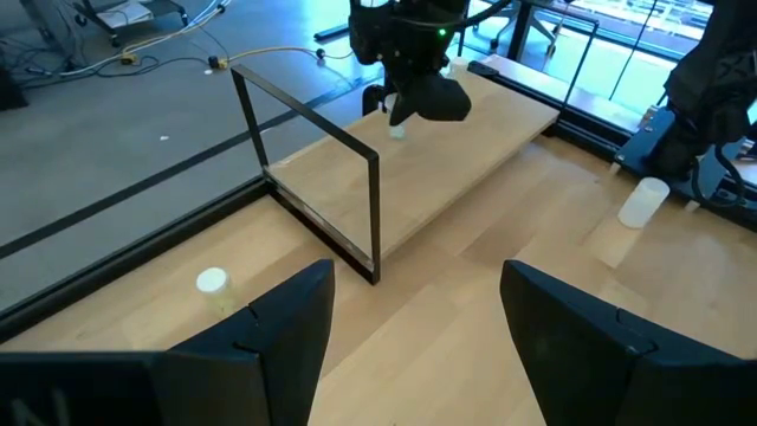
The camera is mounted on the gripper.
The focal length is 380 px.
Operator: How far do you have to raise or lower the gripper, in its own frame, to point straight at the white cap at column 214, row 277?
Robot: 11.8 cm down
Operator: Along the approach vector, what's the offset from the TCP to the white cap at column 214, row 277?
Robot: 21.4 cm
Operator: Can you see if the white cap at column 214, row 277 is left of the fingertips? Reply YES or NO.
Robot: YES
